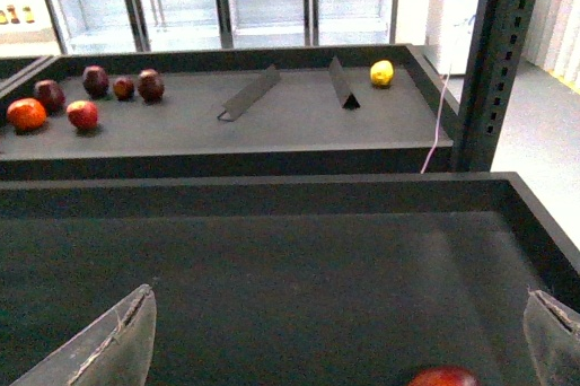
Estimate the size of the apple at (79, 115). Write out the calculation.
Real span: about 6.9 cm
Opposite edges: (68, 115), (97, 115)
Span in pixels = 97 - 68 = 29 px
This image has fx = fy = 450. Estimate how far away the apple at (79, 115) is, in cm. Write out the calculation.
Distance = focal length * real span / span in pixels = 450 * 6.9 / 29 = 107.1 cm
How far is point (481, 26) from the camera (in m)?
0.711
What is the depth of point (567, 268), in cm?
61.3
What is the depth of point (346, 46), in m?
1.517
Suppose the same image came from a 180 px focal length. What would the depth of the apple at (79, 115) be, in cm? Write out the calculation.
Distance = focal length * real span / span in pixels = 180 * 6.9 / 29 = 42.8 cm
